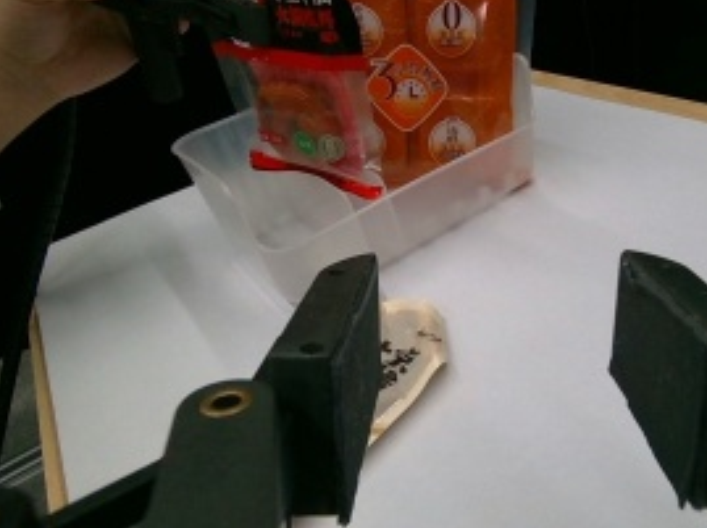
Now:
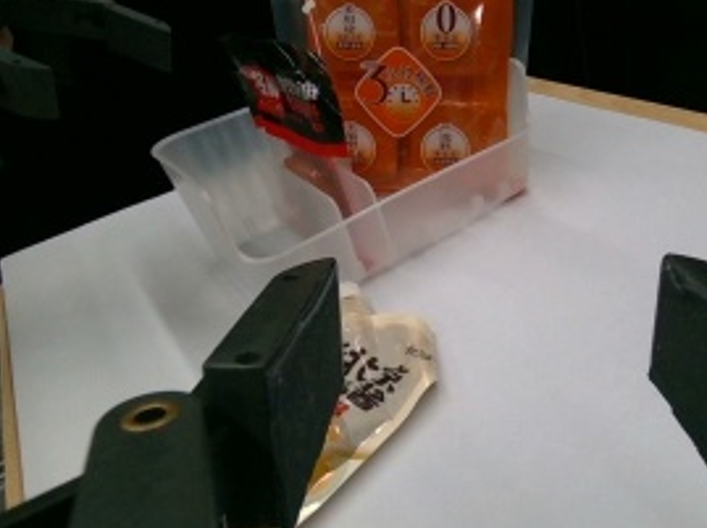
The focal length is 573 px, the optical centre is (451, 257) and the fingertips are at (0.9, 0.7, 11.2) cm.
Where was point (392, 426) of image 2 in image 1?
[405, 404]
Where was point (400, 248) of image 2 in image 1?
[410, 238]
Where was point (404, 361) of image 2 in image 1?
[415, 344]
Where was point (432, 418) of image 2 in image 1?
[442, 397]
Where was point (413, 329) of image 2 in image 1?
[424, 314]
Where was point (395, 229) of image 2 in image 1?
[405, 220]
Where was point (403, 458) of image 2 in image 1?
[415, 433]
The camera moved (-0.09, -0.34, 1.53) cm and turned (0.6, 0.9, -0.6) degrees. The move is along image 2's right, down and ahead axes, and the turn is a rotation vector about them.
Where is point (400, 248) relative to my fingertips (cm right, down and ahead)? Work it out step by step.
In image 1: (410, 238)
Lens distortion: small
Corrected for the turn = (410, 238) rotated by (-0.6, -0.9, 0.6) degrees = (401, 244)
Disparity in y = 244 - 248 = -4 px, too small to triangulate
Estimated depth: about 37.0 cm
Right of the camera = (x - centre x) * depth / focal length = (400 - 451) * 37.0 / 573 = -3.3 cm
Down from the camera = (y - centre y) * depth / focal length = (248 - 257) * 37.0 / 573 = -0.6 cm
From the fingertips = (right, down, depth) - fingertips = (-3.3, -0.6, 37.0) - (0.9, 0.7, 11.2) = (-4.2, -1.3, 25.8) cm
Between the fingers? no
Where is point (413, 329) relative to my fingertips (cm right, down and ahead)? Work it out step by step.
In image 1: (424, 314)
Lens distortion: small
Corrected for the turn = (424, 314) rotated by (-0.6, -0.9, 0.6) degrees = (414, 320)
Disparity in y = 320 - 329 = -9 px, too small to triangulate
Estimated depth: about 30.5 cm
Right of the camera = (x - centre x) * depth / focal length = (413 - 451) * 30.5 / 573 = -2.0 cm
Down from the camera = (y - centre y) * depth / focal length = (329 - 257) * 30.5 / 573 = 3.8 cm
From the fingertips = (right, down, depth) - fingertips = (-2.0, 3.8, 30.5) - (0.9, 0.7, 11.2) = (-2.9, 3.1, 19.3) cm
Between the fingers? no
